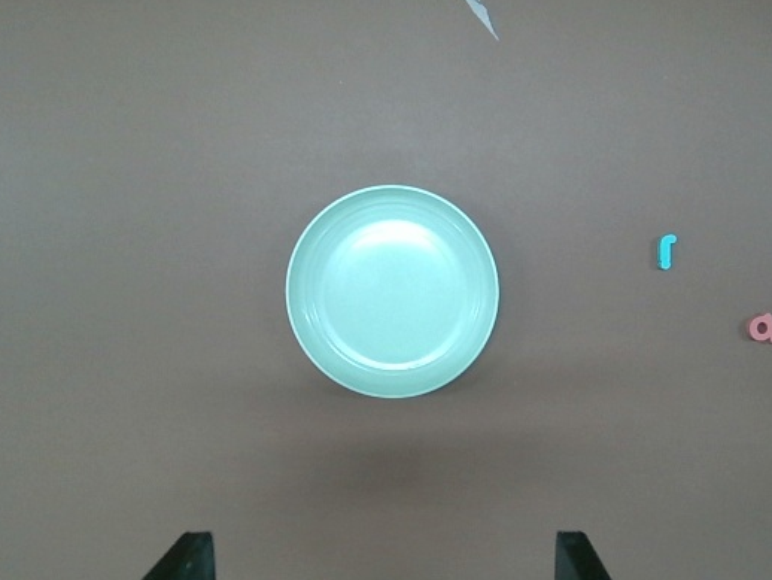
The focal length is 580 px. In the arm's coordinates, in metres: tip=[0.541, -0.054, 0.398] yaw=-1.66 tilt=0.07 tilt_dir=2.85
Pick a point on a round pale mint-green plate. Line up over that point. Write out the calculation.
Round pale mint-green plate: at (391, 275)
Going straight down, the gripper lands at: (419, 324)
Offset right in the picture: about -0.025 m
Offset up in the picture: about 0.047 m
Picture right, in the arm's axes = (cos(yaw), sin(yaw)) = (cos(-1.66), sin(-1.66)) = (-0.089, -0.996)
Picture up, in the arm's axes = (-sin(yaw), cos(yaw)) = (0.996, -0.089)
Move = offset right * picture right + offset up * picture up = -0.025 * (-0.089, -0.996) + 0.047 * (0.996, -0.089) = (0.049, 0.021) m
New position = tip + move = (0.541, -0.054) + (0.049, 0.021) = (0.590, -0.033) m
Distance to move = sqrt(0.049^2 + 0.021^2) = 0.053 m
Lined up before moving (within 0.02 m)? 0.053 >= 0.02, so no
